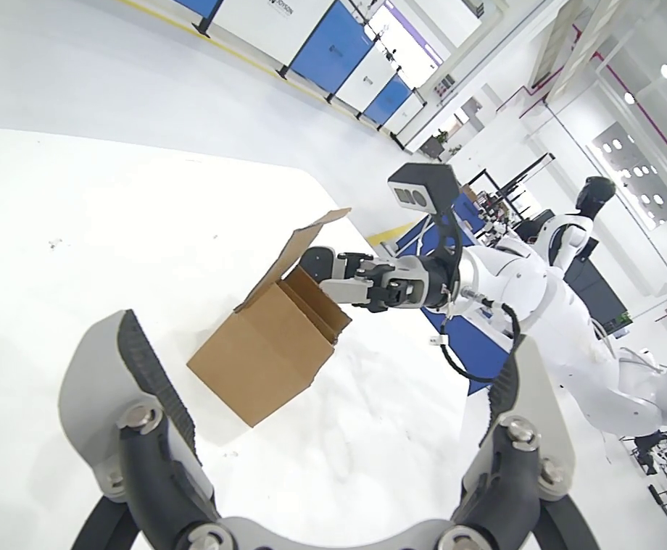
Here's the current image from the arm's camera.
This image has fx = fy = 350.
From the camera, how far is the carton at [267, 359]?
roughly 26.6 centimetres

Please report the distance between the lens and the spot at [138, 86].
roughly 197.4 centimetres

Camera-to-spot at [434, 116] range?
roughly 602.4 centimetres

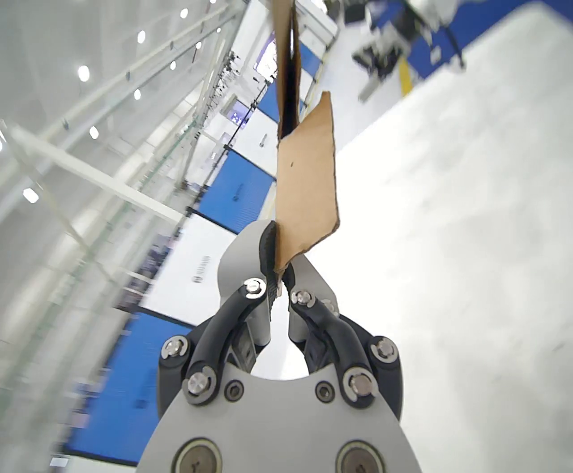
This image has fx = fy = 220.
From the camera, how far is the spot at [221, 188]?
roughly 328.9 centimetres

Please report the distance between the lens and the spot at [148, 161].
roughly 497.4 centimetres

Camera-to-spot at [421, 394] range?
roughly 24.5 centimetres

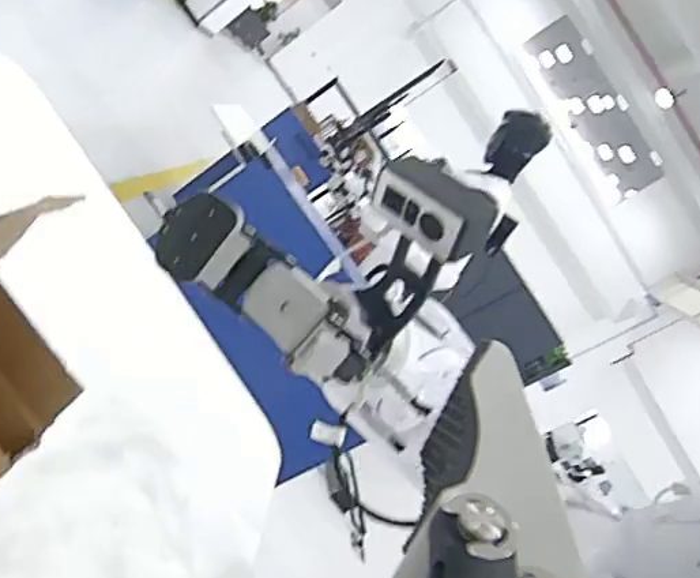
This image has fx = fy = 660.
From the camera, how far is the spot at [406, 248]?
roughly 44.6 centimetres

Please report the distance between the lens and the spot at [157, 222].
roughly 307.9 centimetres

Camera-to-spot at [161, 507] range?
roughly 49.9 centimetres

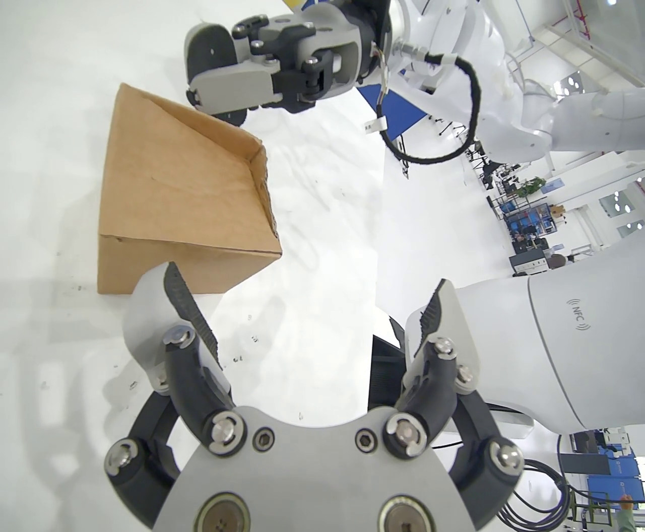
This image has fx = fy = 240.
From the camera, how far is the spot at [409, 282]?
roughly 213.0 centimetres

Please report the distance between the lens and the carton at [172, 200].
roughly 10.9 centimetres

Camera-to-spot at [270, 220] range?
roughly 14.2 centimetres

